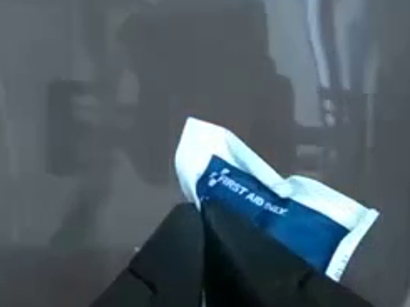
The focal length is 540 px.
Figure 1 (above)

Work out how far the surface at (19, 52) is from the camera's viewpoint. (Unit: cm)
15.0 cm
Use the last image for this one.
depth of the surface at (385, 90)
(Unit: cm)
15.4 cm
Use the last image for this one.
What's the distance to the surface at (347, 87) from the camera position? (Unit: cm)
15.3 cm
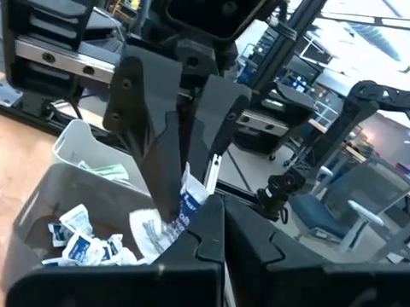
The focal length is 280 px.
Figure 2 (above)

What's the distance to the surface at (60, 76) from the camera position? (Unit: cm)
16.1 cm
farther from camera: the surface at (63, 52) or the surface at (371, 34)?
the surface at (371, 34)
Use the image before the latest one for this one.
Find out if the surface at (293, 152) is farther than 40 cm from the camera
no
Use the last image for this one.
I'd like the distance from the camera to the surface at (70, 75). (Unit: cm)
15.9 cm
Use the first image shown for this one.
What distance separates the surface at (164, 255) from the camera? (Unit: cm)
7.9 cm
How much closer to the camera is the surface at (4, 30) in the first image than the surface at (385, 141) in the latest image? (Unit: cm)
386.6 cm
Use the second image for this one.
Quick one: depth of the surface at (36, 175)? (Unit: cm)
40.4 cm
